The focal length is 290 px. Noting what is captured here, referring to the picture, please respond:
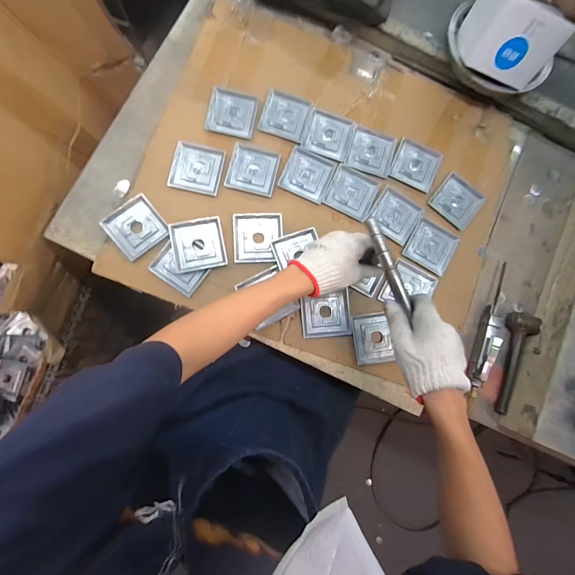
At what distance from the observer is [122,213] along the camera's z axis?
1.728 ft

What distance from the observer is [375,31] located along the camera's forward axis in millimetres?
604

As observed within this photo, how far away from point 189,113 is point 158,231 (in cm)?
23.6

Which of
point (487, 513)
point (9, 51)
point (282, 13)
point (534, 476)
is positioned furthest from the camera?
point (534, 476)

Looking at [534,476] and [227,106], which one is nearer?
[227,106]

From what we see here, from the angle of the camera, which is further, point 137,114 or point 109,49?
point 109,49

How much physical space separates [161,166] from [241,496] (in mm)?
607

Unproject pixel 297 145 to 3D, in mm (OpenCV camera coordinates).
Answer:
(20, -278, 571)

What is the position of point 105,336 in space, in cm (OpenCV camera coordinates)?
(-49.7, 13.3, 80.2)

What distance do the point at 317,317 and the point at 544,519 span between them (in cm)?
128.6

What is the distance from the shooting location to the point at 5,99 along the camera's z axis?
0.503 meters

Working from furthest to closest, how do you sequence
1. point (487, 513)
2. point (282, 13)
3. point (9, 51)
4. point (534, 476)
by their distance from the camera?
point (534, 476), point (282, 13), point (9, 51), point (487, 513)

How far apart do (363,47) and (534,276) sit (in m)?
0.586

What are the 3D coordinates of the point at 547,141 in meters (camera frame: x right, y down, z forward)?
(0.563, -0.316, 0.634)

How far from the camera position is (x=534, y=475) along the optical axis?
0.876 metres

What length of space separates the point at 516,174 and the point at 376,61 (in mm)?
389

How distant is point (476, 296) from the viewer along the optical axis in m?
0.566

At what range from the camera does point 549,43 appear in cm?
50.7

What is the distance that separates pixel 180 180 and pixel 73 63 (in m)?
0.379

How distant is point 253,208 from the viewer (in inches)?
21.55

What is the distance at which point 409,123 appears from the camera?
1.972ft

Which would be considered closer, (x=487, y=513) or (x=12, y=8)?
(x=487, y=513)

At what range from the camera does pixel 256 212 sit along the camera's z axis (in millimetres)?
546
